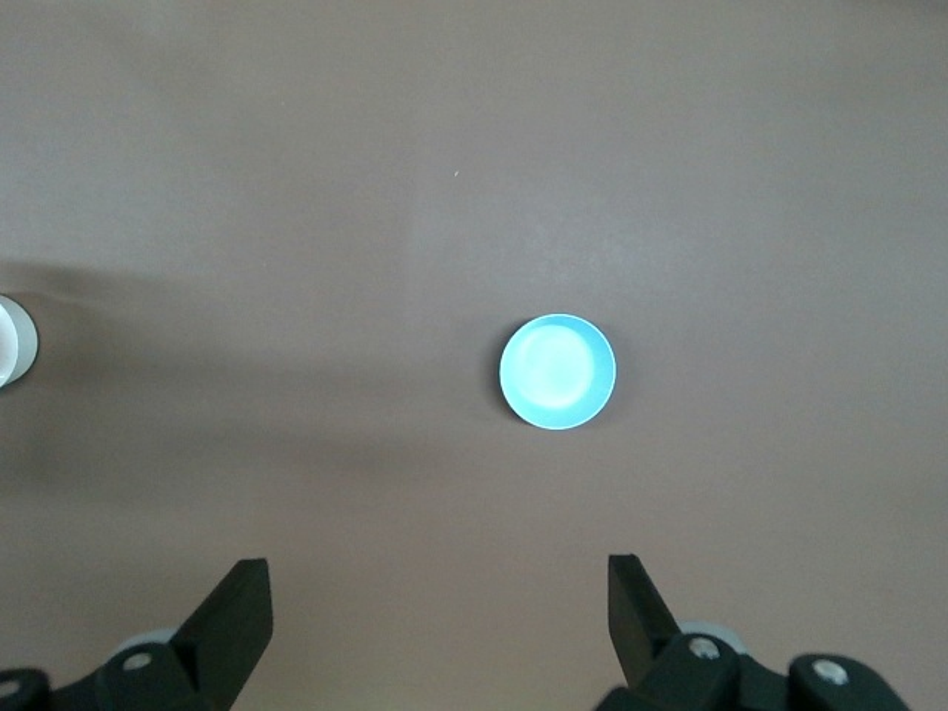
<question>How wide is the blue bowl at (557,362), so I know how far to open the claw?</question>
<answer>12.2 cm</answer>
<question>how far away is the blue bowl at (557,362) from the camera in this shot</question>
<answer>62.8 cm</answer>
